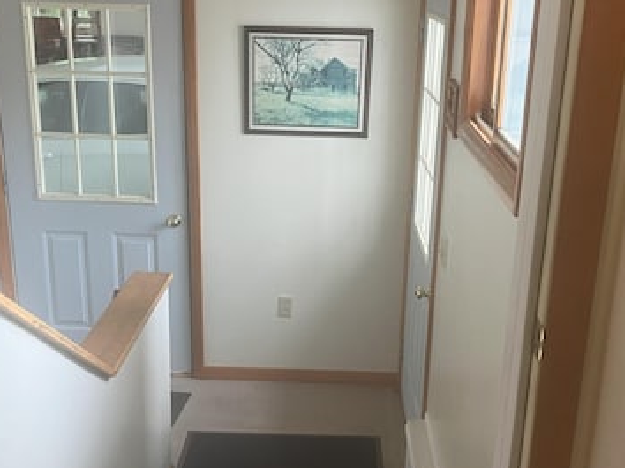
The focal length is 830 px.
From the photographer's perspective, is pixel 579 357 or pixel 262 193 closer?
pixel 579 357

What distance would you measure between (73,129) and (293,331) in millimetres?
1395

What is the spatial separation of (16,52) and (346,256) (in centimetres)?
174

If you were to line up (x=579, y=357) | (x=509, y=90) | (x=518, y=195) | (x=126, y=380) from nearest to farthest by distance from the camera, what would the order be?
(x=579, y=357) < (x=518, y=195) < (x=509, y=90) < (x=126, y=380)

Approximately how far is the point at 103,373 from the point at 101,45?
1.95 meters

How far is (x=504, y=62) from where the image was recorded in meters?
2.16

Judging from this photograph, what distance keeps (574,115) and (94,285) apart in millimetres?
3278

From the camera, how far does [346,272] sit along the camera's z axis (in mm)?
3943

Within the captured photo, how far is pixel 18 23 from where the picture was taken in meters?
3.67

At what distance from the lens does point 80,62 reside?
12.2 ft

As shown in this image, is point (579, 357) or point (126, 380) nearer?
point (579, 357)

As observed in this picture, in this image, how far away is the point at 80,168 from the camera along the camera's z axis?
3870 mm

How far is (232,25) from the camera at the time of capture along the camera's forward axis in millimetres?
3641

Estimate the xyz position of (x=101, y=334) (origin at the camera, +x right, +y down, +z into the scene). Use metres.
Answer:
(-0.63, 0.30, 2.46)

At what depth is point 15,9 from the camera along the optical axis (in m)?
3.66

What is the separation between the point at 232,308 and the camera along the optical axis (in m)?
4.02

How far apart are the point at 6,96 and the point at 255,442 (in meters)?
1.90

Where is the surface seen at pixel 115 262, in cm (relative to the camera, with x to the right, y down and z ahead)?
(-94, 14, 398)

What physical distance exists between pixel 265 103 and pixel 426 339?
4.50 feet

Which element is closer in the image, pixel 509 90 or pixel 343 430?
pixel 509 90

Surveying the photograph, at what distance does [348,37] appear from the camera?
3630mm

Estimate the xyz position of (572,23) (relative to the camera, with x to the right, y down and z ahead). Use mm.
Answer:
(338, -272, 1093)

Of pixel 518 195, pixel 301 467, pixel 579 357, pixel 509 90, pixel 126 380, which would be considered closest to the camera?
pixel 579 357
